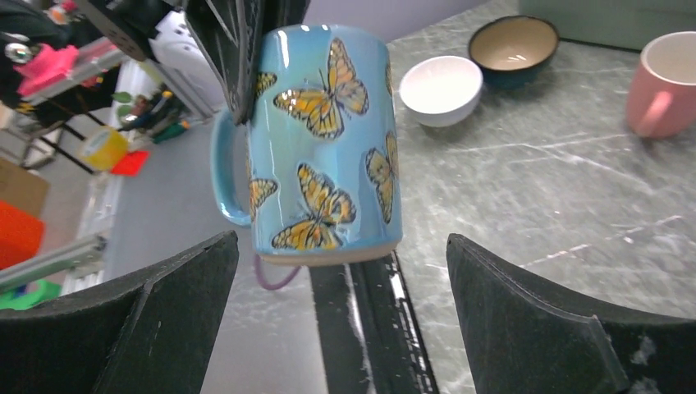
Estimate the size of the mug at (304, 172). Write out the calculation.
Actual size ≈ 11.5 cm
Opposite edges: (295, 25), (311, 265)
Apparent size = √((311 - 295)² + (265 - 25)²) = 241 px
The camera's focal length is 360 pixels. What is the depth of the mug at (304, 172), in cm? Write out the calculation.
Distance from the camera = focal length × actual size / apparent size = 360 × 11.5 / 241 = 17.2 cm
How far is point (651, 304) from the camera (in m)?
0.36
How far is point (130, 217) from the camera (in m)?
0.68
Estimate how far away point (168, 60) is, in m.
0.47
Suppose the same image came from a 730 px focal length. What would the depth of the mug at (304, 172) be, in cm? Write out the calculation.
Distance from the camera = focal length × actual size / apparent size = 730 × 11.5 / 241 = 34.8 cm
